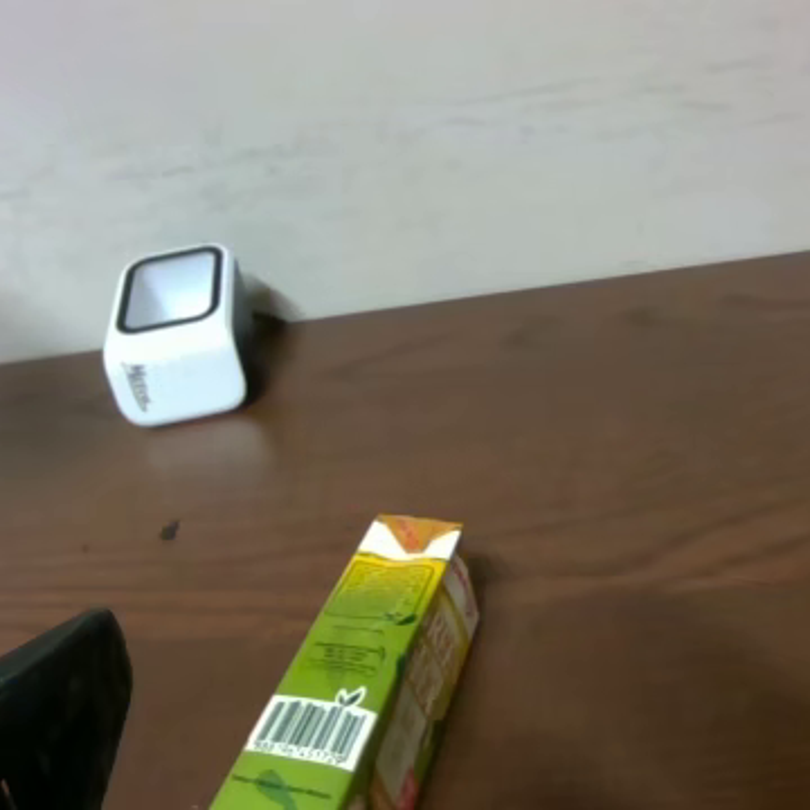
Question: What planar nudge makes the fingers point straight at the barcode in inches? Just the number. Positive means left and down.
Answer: (+2.0, +4.3)

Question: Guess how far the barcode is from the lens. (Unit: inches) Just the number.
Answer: 8.6

